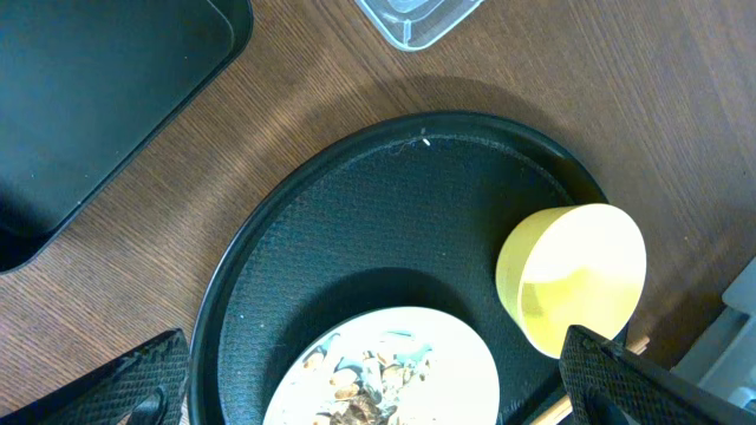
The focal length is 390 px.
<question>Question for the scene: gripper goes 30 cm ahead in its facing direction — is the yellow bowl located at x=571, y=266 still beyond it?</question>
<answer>No</answer>
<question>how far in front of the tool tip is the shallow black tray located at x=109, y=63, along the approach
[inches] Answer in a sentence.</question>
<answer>Looking down the gripper's axis, the fingertips are behind the shallow black tray located at x=109, y=63 by 6.0 in.</answer>
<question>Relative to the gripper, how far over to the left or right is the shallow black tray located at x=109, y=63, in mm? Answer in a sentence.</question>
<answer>Seen from the wrist camera, the shallow black tray located at x=109, y=63 is offset from the fingertips by 147 mm to the left.</answer>
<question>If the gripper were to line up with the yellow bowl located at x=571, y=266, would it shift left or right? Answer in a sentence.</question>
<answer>The side of the gripper that the yellow bowl located at x=571, y=266 is on is the right.</answer>
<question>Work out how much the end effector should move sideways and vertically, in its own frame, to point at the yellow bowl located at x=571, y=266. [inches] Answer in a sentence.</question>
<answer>The in-plane displacement from the gripper axis to the yellow bowl located at x=571, y=266 amounts to 6.4 in to the right and 4.4 in down.</answer>
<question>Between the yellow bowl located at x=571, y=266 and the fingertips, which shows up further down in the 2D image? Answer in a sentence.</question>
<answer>The fingertips are further down in the 2D image.</answer>
